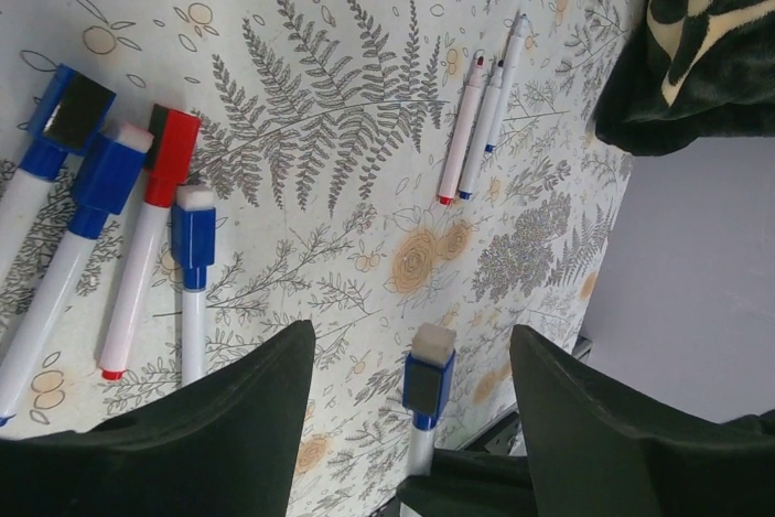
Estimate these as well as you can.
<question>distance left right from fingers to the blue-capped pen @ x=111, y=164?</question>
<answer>Close to 9.7 cm to the left.</answer>
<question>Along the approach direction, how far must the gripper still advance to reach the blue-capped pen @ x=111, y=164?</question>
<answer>The blue-capped pen @ x=111, y=164: 4.0 cm.</answer>
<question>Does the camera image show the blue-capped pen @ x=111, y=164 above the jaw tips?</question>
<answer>Yes.</answer>
